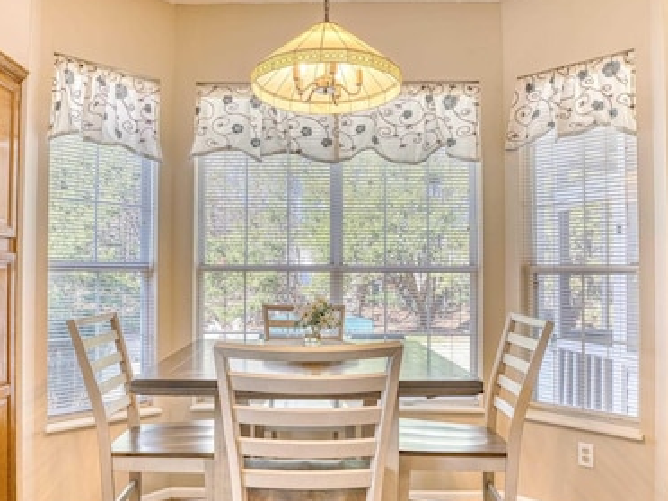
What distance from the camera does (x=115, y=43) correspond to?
3131 mm

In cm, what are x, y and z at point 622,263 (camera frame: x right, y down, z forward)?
(138, 6, 307)

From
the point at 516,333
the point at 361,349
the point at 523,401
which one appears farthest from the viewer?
the point at 516,333

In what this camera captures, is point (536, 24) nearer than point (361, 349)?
No

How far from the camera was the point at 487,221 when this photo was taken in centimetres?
344

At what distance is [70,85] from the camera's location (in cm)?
290

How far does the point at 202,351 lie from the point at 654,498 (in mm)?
2137

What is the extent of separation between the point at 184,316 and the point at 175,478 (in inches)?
34.5

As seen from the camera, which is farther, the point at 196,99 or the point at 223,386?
the point at 196,99

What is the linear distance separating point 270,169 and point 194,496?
72.3 inches

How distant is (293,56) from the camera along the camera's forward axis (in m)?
1.98

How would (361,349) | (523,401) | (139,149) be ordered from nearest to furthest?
(361,349) → (523,401) → (139,149)

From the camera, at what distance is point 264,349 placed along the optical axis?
5.21 feet

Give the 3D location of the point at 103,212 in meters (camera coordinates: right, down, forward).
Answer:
(-1.20, -0.20, 3.10)

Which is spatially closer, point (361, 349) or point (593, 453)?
point (361, 349)

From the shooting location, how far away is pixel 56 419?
2810 millimetres

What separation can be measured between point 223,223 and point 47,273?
99 cm

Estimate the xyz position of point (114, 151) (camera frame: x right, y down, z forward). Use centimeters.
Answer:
(-116, -52, 315)

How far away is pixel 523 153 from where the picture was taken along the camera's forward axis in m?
3.38

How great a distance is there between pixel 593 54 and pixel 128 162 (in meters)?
2.42

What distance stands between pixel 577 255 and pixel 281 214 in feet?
5.12

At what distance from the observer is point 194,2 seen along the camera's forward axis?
3.40 m

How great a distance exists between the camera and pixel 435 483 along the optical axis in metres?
3.33
